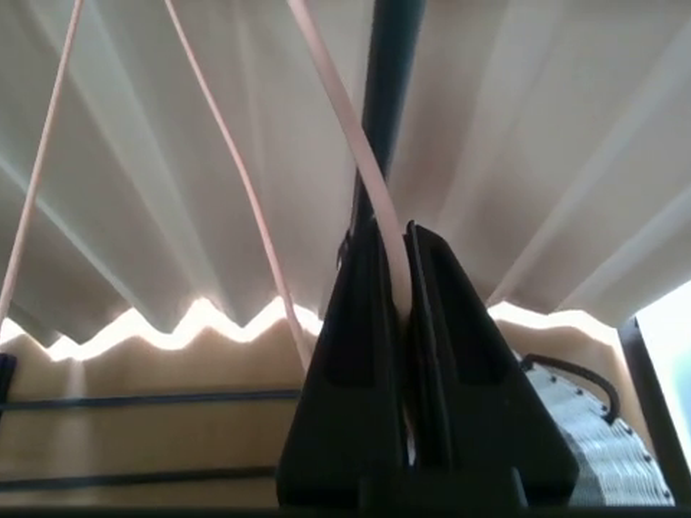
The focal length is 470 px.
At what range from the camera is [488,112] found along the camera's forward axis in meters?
0.62

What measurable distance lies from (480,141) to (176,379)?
0.78 m

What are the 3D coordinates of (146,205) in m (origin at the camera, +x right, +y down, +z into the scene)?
(-0.288, -0.078, 0.688)

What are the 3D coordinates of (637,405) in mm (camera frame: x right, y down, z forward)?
(702, 352, 1093)

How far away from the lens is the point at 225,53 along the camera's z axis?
0.47 meters

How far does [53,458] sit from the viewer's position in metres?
0.94

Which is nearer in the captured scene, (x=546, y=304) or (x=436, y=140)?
(x=436, y=140)

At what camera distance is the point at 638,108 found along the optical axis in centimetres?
63.0

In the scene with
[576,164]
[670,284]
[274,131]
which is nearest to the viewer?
[274,131]

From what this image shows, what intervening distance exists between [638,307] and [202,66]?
1.06m

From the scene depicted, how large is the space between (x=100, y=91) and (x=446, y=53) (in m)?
0.38

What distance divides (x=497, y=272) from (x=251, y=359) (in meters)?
0.58

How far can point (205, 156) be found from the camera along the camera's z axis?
24.06 inches

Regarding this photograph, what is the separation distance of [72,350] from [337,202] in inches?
27.94

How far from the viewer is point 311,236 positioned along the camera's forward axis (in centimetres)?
82.4

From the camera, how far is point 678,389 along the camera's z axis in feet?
3.28

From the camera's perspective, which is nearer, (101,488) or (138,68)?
(138,68)

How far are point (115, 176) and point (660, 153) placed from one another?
2.597 feet

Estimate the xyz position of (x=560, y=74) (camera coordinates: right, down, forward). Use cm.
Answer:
(26.8, -23.0, 57.1)

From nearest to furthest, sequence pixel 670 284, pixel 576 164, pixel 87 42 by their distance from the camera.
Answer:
pixel 87 42 < pixel 576 164 < pixel 670 284

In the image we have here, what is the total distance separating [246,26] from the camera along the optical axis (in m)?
0.45

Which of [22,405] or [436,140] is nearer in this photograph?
[436,140]

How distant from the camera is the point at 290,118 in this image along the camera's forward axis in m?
0.56
